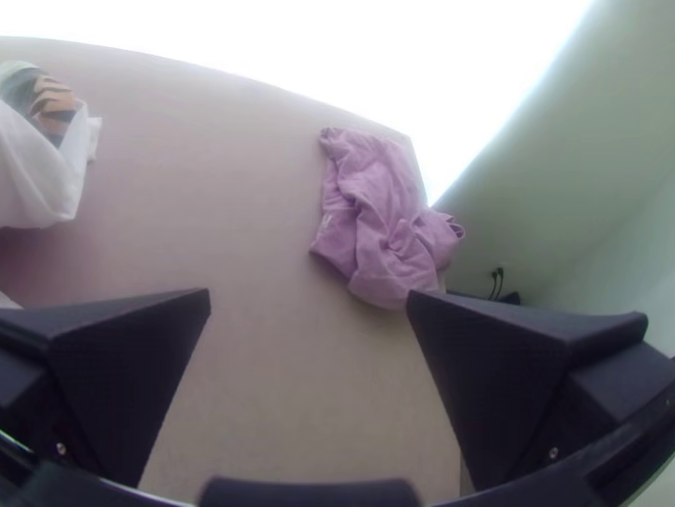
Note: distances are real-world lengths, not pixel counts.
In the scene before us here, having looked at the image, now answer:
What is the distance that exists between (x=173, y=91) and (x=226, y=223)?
0.260m

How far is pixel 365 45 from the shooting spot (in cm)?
61.2

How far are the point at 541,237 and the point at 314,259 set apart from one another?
1166 mm

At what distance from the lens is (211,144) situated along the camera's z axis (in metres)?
0.374

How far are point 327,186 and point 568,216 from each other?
111.2 centimetres

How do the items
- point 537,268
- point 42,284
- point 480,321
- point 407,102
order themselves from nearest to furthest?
point 480,321 < point 42,284 < point 407,102 < point 537,268

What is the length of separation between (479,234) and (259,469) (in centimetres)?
112.9

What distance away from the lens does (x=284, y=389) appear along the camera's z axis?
0.261 metres

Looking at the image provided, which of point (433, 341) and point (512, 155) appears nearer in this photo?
point (433, 341)

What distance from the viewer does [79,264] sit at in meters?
0.229

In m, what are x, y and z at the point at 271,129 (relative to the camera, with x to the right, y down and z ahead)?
(-0.095, -0.180, 0.437)

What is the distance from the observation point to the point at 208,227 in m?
0.312

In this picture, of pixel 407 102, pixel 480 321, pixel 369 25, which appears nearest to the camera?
pixel 480 321

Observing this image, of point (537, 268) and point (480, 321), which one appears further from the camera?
point (537, 268)

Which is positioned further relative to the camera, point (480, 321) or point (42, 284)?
point (42, 284)

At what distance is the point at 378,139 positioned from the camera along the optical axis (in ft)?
1.591

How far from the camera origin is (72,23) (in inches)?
18.57

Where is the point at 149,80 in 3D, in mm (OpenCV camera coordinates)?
(-295, -267, 390)

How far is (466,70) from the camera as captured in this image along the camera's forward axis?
63.9 cm

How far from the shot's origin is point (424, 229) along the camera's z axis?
0.390 meters

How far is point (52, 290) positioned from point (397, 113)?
0.794 metres

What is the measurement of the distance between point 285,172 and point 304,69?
1.379 feet

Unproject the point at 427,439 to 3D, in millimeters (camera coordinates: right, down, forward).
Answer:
(94, 193, 283)
